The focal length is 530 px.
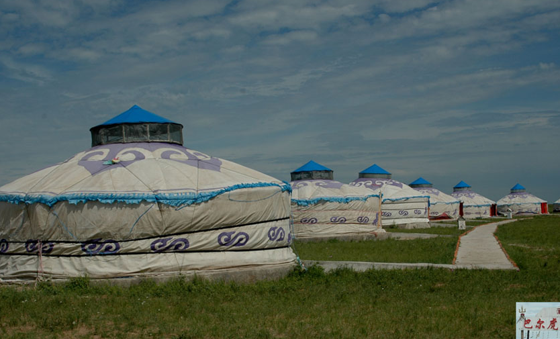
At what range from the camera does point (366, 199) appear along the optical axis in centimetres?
1976

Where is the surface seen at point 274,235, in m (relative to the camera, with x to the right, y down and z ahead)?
(-0.09, 1.19, 9.60)

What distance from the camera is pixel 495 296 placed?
7.44 metres

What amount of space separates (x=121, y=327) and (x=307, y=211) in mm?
12913

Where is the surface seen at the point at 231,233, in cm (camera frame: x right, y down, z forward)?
(-82, 108, 897)

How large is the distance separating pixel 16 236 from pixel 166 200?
105 inches

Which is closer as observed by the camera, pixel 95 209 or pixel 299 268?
pixel 95 209

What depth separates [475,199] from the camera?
4437cm

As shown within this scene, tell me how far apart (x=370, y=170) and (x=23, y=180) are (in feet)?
78.8

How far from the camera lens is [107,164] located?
367 inches

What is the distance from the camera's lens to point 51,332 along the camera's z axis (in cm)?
595

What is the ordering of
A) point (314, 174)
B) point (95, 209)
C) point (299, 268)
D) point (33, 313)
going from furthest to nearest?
1. point (314, 174)
2. point (299, 268)
3. point (95, 209)
4. point (33, 313)

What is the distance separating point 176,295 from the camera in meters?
7.78

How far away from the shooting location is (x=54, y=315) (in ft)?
21.6

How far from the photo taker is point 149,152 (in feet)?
32.4

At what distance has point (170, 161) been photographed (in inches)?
378

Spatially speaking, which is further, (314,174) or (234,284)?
(314,174)

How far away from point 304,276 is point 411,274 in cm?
192

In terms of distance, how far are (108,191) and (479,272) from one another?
6.60 metres

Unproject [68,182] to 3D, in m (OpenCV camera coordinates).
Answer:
(-3.49, 0.21, 8.83)

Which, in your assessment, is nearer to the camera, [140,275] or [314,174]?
[140,275]

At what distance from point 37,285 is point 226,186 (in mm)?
3349

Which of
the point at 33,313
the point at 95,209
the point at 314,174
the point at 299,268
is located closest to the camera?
the point at 33,313
